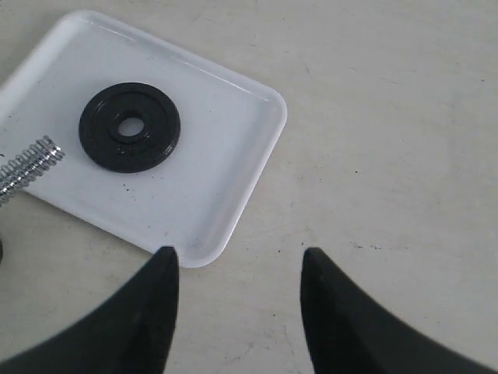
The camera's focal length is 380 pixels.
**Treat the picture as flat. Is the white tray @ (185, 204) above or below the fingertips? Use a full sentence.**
In the picture, the white tray @ (185, 204) is above the fingertips.

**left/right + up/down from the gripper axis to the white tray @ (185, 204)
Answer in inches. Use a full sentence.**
The sideways and vertical offset from the gripper's axis to the white tray @ (185, 204) is 2.1 inches left and 3.0 inches down.

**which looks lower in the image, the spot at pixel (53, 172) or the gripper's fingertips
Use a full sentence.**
In the image, the gripper's fingertips appear lower than the spot at pixel (53, 172).

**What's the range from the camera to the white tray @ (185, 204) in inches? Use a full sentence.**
In this image, the depth of the white tray @ (185, 204) is roughly 13.6 inches.

